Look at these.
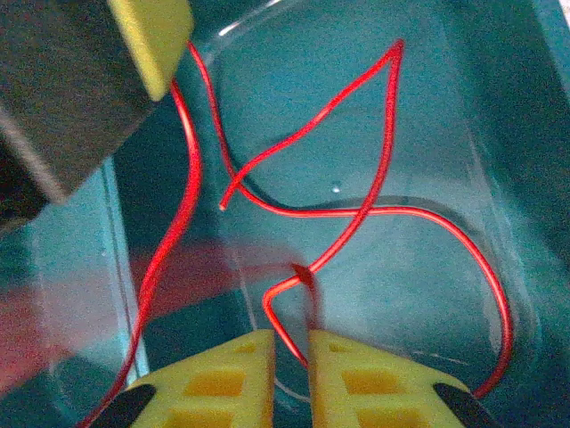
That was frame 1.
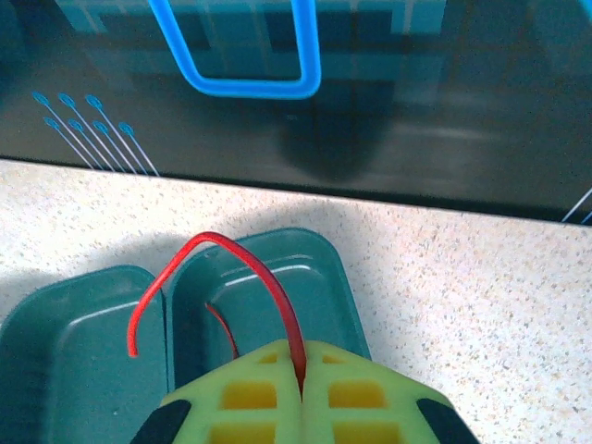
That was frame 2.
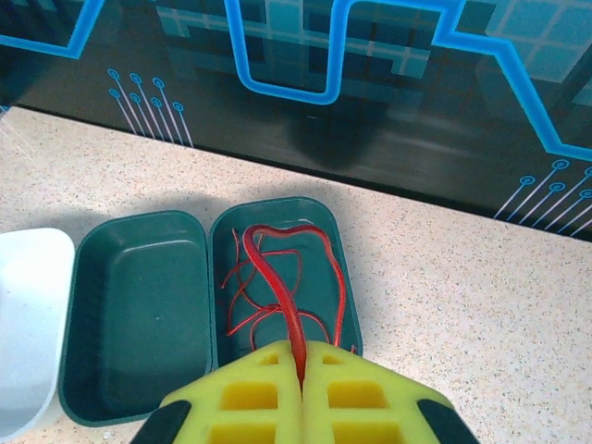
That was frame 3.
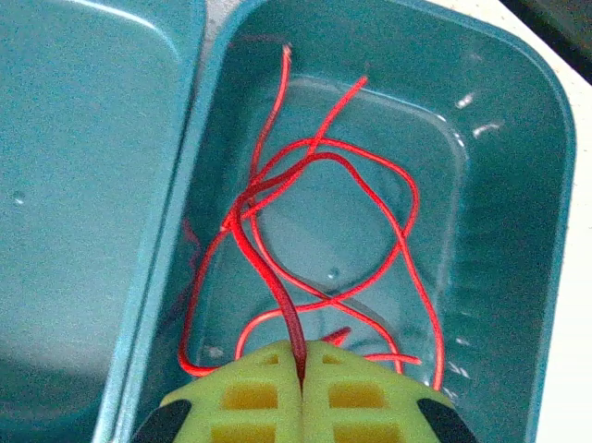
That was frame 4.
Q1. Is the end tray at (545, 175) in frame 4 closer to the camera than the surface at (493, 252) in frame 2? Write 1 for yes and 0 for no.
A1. 1

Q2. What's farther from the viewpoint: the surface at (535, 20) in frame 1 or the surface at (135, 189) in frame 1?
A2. The surface at (135, 189) in frame 1

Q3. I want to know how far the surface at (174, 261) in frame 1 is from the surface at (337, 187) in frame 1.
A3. 8.6 centimeters

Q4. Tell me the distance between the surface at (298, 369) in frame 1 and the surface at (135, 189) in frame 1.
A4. 11.8 centimeters

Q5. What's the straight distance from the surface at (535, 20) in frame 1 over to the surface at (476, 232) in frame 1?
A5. 8.2 centimeters

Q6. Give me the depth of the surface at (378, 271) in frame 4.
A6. 20.6 centimeters

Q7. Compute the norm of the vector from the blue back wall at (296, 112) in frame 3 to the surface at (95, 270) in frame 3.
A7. 34.0 centimeters

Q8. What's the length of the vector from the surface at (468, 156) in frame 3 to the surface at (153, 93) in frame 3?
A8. 45.3 centimeters

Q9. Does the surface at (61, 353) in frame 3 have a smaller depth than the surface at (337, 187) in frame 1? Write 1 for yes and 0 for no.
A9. 0

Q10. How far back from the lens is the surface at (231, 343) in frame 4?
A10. 19.1 centimeters

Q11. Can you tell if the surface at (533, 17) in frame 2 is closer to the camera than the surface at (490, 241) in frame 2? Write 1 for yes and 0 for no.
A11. 1

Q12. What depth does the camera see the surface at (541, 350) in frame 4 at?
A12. 15.2 centimeters

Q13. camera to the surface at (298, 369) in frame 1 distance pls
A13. 17.7 centimeters

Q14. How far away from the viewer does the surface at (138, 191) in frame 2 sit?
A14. 48.9 centimeters

